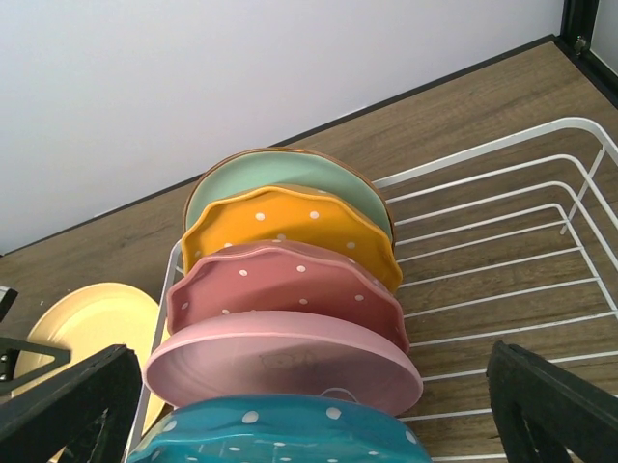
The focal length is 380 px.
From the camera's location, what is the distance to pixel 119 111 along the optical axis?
0.59 m

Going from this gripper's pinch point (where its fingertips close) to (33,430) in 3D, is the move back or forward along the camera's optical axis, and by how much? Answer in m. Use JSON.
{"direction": "back", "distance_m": 0.034}

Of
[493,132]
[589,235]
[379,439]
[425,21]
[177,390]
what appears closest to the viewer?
[379,439]

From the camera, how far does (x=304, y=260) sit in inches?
10.57

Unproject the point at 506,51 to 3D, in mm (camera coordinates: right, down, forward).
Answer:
(299, -270, 560)

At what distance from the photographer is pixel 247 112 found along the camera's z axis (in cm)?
60.9

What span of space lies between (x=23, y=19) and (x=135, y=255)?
1.152 feet

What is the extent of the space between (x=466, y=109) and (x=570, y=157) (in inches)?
8.35

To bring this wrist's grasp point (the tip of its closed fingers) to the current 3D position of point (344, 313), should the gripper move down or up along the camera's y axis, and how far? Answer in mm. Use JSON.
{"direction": "down", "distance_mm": 29}

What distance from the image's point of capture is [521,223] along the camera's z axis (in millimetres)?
384

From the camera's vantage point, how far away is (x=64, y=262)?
0.70 m

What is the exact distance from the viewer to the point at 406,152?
50.5cm

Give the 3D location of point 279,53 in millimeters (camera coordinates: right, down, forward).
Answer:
(-39, -255, 537)

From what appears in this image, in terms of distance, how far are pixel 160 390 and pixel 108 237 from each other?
0.49 metres

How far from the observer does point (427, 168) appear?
1.072ft

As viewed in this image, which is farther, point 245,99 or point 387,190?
point 245,99

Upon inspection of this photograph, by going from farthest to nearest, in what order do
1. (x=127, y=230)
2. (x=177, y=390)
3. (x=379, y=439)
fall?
(x=127, y=230)
(x=177, y=390)
(x=379, y=439)

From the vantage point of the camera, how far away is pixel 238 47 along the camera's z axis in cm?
52.4

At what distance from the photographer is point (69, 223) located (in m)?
0.79

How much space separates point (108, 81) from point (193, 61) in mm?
132

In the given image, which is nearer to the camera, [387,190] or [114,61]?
[387,190]

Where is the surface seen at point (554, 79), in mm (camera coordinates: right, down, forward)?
(312, -191, 469)

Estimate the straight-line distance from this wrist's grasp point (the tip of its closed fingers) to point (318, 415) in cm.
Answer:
11.2

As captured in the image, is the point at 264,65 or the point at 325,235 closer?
the point at 325,235

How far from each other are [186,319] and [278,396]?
145 millimetres

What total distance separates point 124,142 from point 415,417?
1.963 ft

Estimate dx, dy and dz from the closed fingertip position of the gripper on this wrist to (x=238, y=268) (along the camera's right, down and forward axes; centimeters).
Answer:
(-5.3, -0.7, 18.7)
